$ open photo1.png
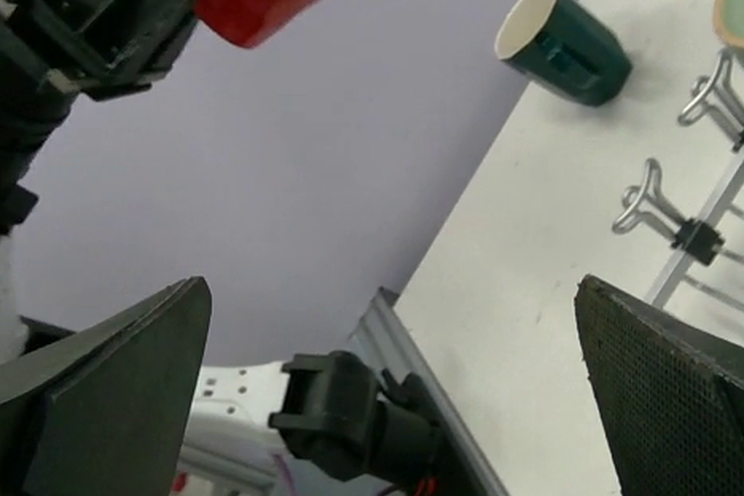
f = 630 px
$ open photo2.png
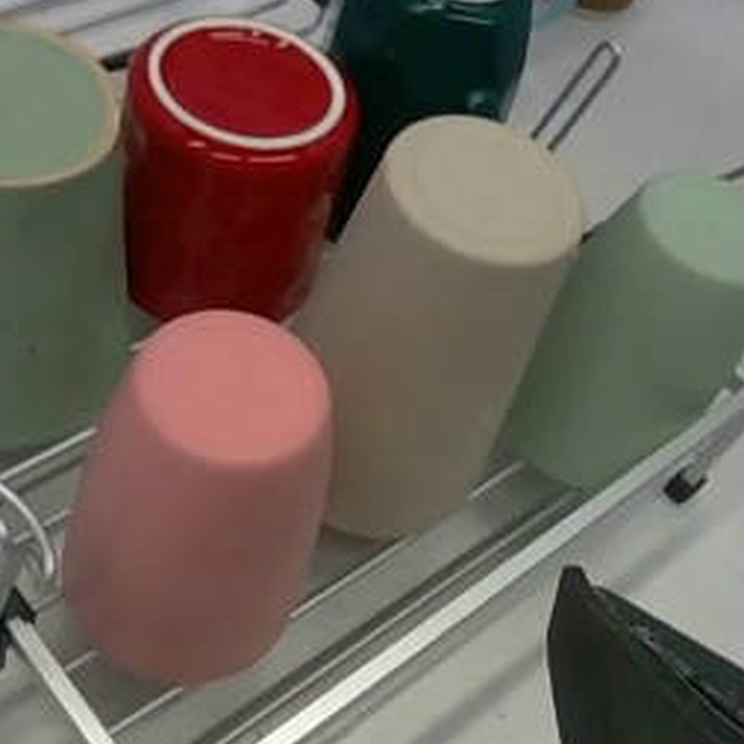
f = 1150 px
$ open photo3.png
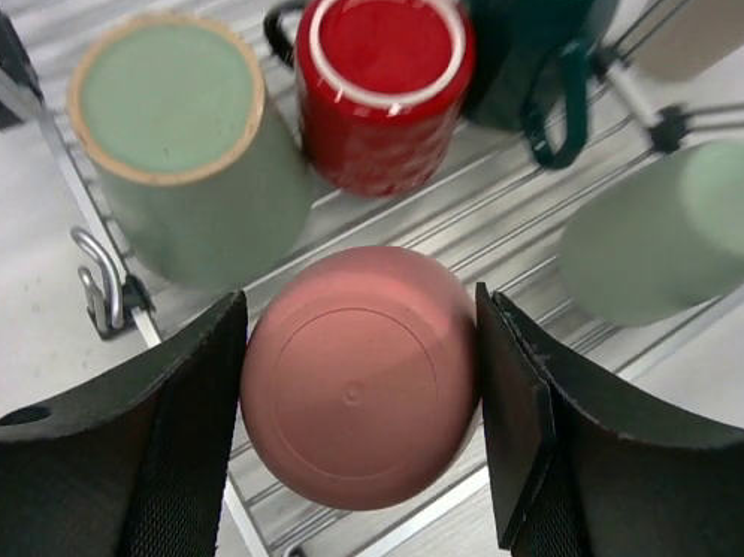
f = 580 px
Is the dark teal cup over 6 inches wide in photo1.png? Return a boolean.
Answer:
False
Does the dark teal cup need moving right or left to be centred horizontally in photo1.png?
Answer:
left
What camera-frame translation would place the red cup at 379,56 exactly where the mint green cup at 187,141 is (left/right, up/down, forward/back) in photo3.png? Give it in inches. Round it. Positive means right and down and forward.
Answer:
[-3, +2, -2]
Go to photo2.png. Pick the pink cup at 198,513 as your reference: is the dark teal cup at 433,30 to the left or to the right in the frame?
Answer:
right
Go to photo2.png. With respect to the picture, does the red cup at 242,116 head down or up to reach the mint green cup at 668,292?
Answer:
down
